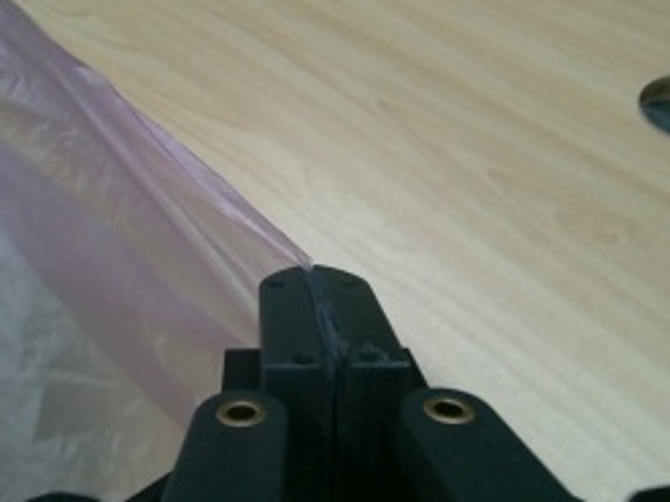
The picture puts the surface at column 552, row 182 at a depth of 0.304 meters.
Along the depth axis, the surface at column 603, row 90 lies beyond the surface at column 185, row 408 by 0.101 meters.
The scene depth at the surface at column 471, row 149 is 0.318 meters.
